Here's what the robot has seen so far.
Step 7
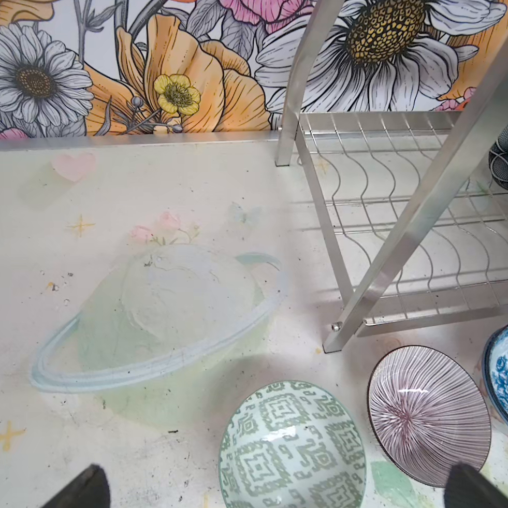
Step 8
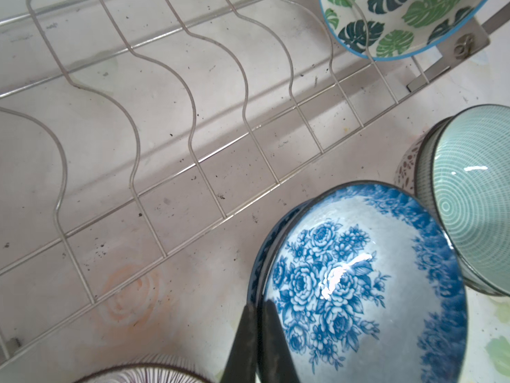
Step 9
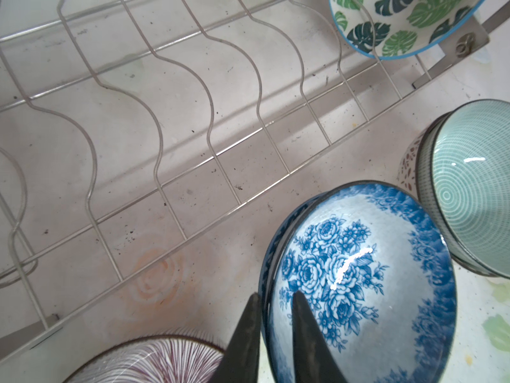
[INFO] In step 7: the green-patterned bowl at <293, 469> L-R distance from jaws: right: 0.015 m
